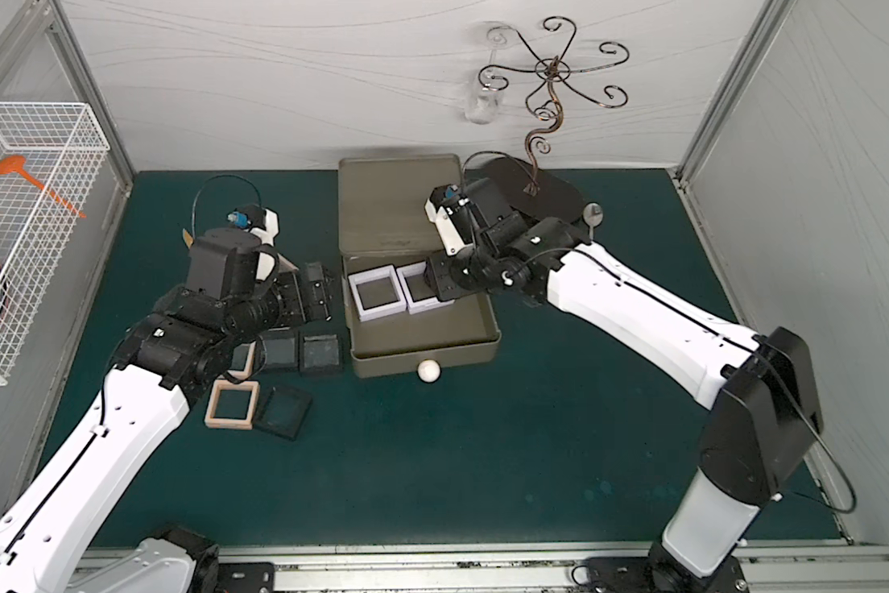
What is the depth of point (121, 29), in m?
1.006
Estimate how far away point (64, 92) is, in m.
1.053
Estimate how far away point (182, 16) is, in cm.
99.1
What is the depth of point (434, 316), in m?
0.851
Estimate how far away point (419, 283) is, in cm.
87.6
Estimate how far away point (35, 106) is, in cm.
77.2
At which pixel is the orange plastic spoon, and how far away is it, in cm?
(12, 164), 79.4 cm
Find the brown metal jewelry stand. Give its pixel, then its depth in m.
(527, 188), 1.187 m
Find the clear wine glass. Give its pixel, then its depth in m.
(494, 38), 0.974 m
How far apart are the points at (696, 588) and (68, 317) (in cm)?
102.6
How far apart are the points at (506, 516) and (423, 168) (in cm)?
52.7
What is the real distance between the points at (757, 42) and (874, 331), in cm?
50.9
